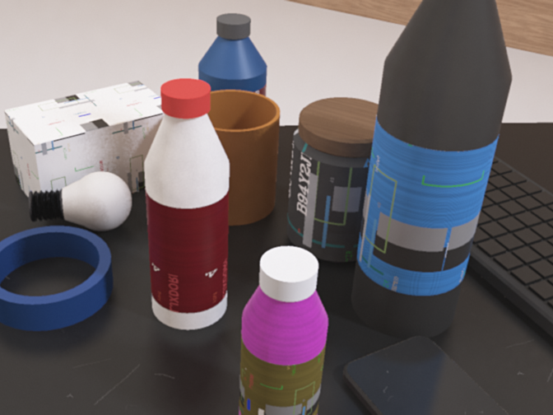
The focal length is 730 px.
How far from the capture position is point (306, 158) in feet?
1.764

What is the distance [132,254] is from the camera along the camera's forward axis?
0.575 metres

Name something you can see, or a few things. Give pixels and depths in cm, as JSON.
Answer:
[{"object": "bottle", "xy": [283, 338], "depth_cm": 37.7}, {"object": "box", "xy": [84, 137], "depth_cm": 59.3}, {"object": "jar", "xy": [330, 177], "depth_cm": 53.2}]

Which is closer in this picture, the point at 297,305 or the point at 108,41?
the point at 297,305

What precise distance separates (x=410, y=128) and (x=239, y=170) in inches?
7.58

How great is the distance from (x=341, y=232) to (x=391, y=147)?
12.6cm

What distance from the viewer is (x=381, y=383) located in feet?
1.522

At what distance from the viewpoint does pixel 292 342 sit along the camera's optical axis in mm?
377

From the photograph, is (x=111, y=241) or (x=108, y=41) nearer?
(x=111, y=241)

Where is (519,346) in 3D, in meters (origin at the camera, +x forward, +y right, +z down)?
(0.511, 0.170, 0.097)

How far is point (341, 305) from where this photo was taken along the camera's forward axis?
1.764 feet

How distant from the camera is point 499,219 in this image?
2.028 ft

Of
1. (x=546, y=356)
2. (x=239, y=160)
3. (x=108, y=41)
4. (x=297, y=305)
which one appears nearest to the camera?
(x=297, y=305)

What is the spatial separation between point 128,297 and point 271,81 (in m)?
2.024

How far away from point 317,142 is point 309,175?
27 mm

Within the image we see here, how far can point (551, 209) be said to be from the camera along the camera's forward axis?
0.632 metres

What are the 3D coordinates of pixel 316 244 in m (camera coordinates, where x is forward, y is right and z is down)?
(0.568, 0.031, 0.029)

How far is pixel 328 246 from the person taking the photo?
565mm
